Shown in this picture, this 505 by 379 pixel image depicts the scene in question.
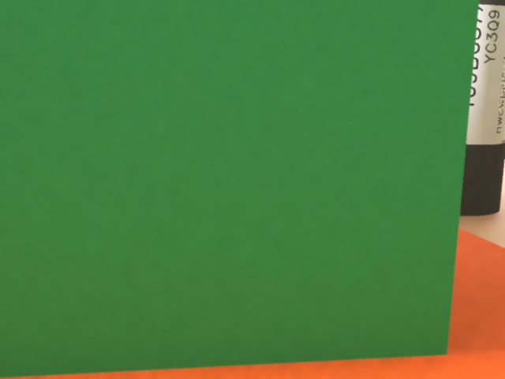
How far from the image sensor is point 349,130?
0.920ft

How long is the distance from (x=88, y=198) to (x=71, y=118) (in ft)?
0.075

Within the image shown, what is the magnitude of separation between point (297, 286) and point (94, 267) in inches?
2.41

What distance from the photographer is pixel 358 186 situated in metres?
0.285

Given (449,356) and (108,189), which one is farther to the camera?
(449,356)

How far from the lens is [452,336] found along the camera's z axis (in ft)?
1.055

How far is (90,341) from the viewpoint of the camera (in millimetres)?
272

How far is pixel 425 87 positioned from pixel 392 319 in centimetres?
7.3

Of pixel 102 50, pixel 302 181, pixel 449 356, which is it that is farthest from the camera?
pixel 449 356

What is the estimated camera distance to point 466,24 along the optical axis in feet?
0.931

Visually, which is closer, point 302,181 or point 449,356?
point 302,181

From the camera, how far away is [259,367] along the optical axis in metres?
0.285

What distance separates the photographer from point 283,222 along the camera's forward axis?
11.04 inches

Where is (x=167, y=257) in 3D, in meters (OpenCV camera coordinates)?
(-0.024, 0.019, 0.273)

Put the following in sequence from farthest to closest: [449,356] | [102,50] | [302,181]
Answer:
[449,356] → [302,181] → [102,50]

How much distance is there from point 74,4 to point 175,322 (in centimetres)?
9.5

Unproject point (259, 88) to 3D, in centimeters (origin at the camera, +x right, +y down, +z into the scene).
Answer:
(0.2, -2.9, 27.1)

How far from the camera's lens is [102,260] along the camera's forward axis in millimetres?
268

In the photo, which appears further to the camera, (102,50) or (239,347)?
(239,347)

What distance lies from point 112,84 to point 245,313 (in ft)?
0.258

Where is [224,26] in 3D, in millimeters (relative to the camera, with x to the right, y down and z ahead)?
(-8, -46, 265)

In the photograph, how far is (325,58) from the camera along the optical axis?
274mm

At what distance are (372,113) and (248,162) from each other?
0.132 ft
